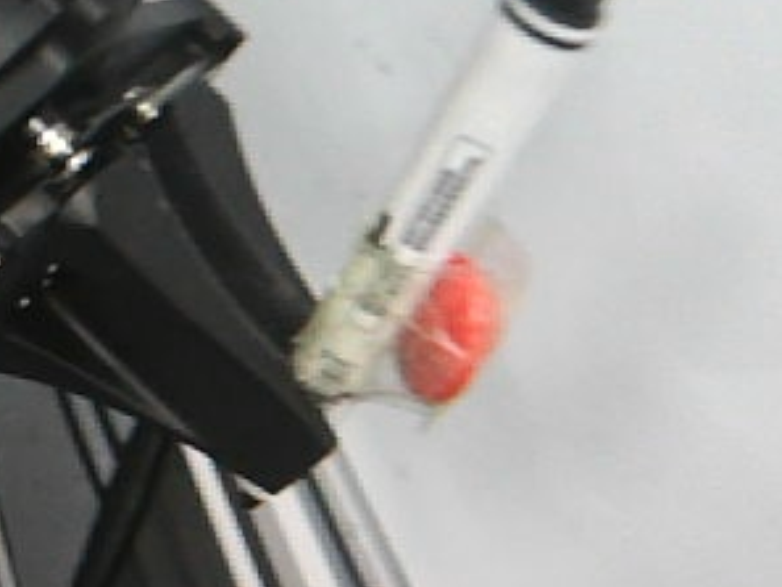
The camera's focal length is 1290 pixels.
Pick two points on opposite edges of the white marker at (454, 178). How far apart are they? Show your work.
True size ≈ 1.3 cm
Opposite edges: (420, 156), (486, 199)
Apparent size = √((486 - 420)² + (199 - 156)²) = 79 px
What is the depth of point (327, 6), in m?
0.47
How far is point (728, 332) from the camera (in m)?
0.31
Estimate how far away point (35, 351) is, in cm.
24.0
